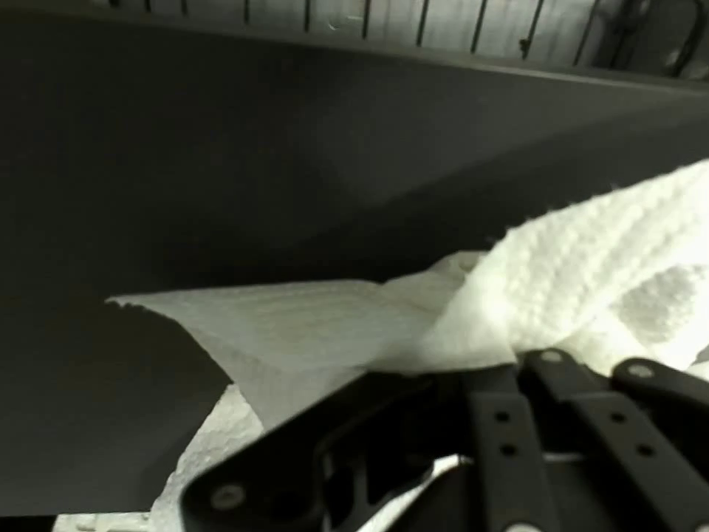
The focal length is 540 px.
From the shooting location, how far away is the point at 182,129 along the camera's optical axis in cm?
13.3

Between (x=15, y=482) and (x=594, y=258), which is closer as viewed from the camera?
(x=594, y=258)

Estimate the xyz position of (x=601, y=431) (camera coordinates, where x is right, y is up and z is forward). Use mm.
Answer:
(42, -28, 90)

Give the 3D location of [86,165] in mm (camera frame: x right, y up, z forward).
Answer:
(-65, 25, 138)

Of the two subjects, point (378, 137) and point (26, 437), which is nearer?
point (378, 137)

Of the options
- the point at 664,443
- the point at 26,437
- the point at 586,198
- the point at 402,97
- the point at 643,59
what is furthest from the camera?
the point at 643,59

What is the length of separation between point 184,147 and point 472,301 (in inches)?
3.15

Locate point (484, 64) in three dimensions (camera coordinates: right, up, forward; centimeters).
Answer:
(3.1, 4.7, 12.6)

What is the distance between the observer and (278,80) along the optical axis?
12.6 cm

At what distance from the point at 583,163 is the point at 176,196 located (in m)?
0.108

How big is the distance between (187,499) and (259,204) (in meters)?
0.081

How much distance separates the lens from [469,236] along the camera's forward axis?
0.156 metres

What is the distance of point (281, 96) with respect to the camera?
0.421 feet

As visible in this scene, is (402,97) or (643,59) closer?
(402,97)

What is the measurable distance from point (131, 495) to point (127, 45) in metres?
0.192

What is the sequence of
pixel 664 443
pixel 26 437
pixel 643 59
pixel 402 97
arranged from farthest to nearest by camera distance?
pixel 643 59, pixel 26 437, pixel 402 97, pixel 664 443

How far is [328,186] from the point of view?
0.144m

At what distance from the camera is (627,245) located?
5.13 inches

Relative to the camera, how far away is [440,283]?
151 millimetres

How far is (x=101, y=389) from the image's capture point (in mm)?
192

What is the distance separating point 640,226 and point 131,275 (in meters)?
0.139

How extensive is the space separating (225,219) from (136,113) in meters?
0.034

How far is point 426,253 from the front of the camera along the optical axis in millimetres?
159
